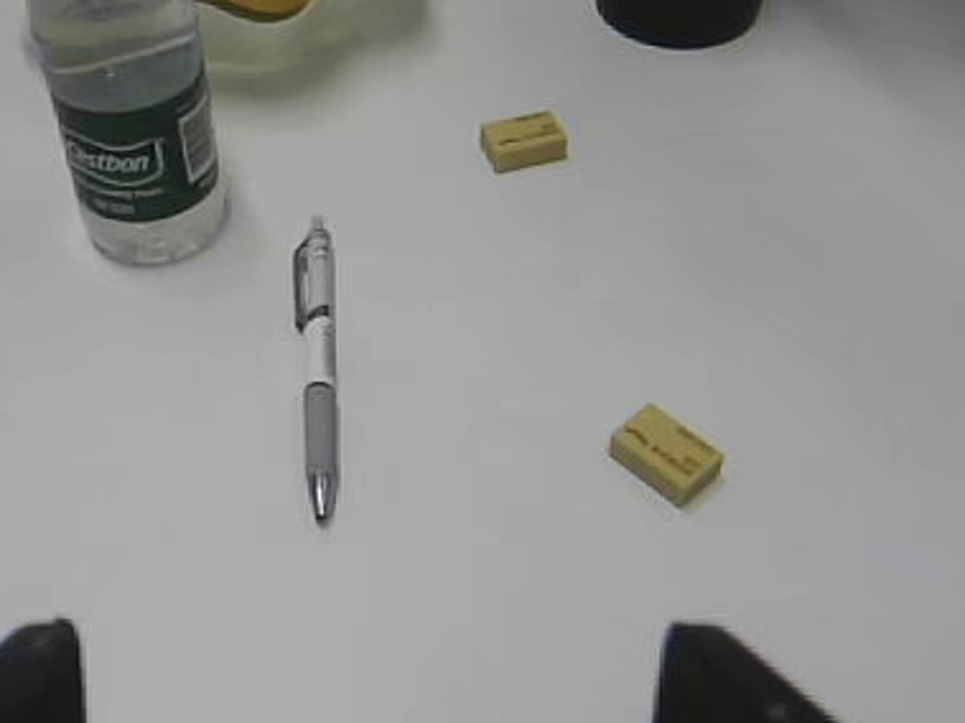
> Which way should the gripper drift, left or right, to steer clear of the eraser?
left
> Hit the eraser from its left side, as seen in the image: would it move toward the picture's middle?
no
